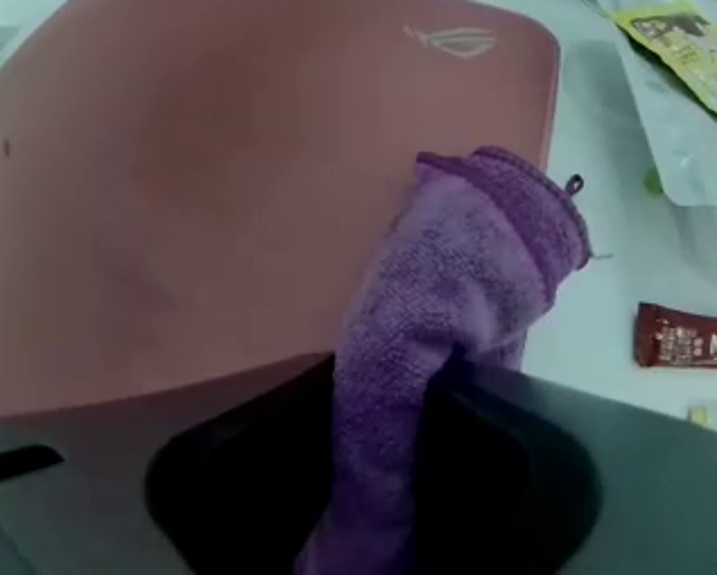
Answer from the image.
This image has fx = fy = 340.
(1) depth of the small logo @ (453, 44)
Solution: 6.2 in
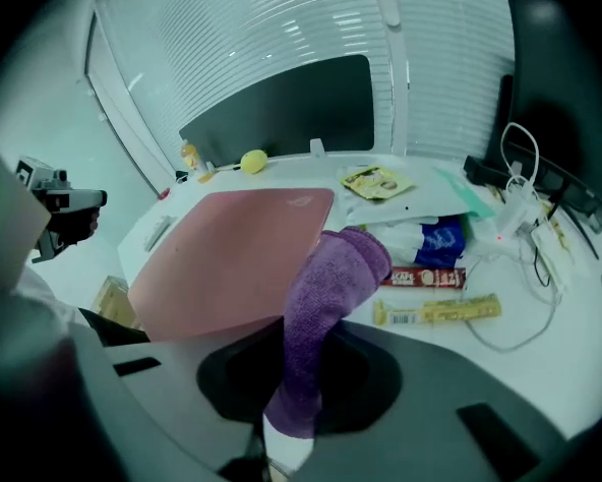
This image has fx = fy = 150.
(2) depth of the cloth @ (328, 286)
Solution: 3.4 in
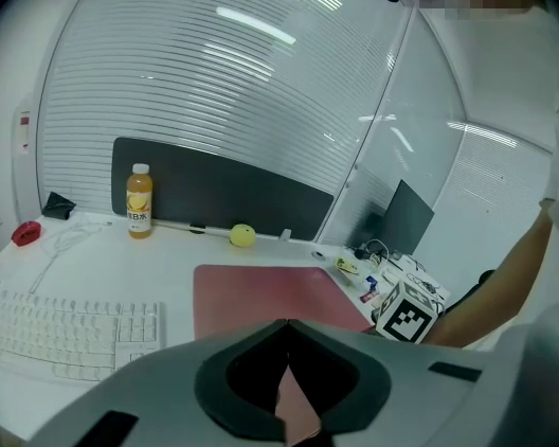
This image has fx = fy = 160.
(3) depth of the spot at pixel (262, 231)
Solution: 24.7 in
